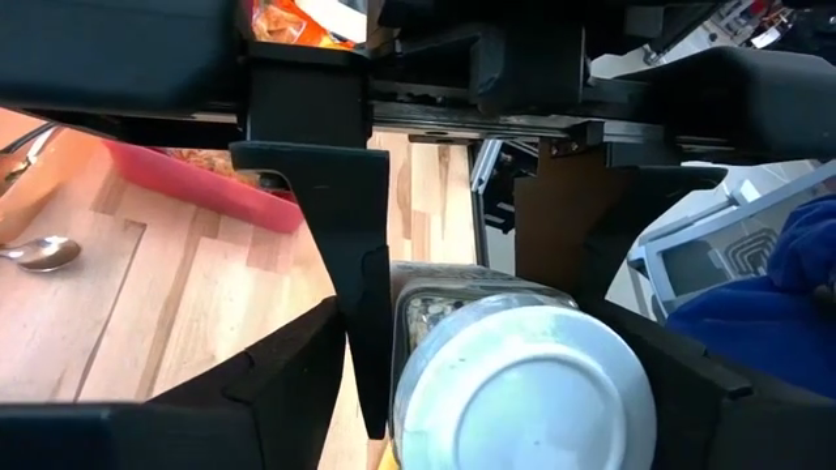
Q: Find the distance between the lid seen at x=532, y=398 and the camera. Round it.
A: about 7 centimetres
